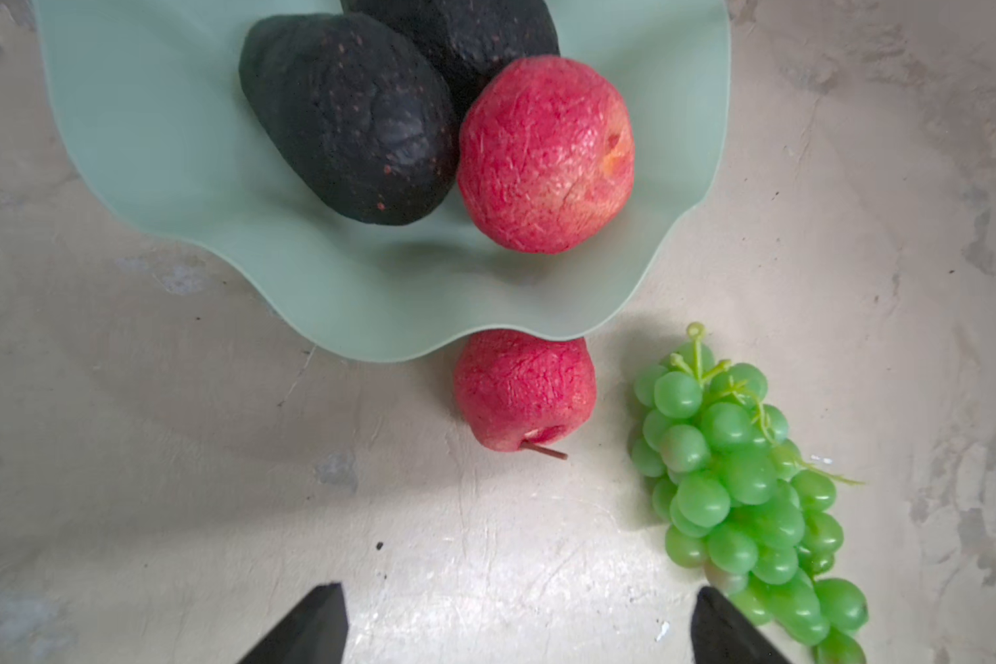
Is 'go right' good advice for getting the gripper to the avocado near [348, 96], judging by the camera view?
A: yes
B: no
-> B: no
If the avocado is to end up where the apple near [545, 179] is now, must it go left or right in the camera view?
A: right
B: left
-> A: right
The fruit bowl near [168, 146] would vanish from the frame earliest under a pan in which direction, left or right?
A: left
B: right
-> B: right
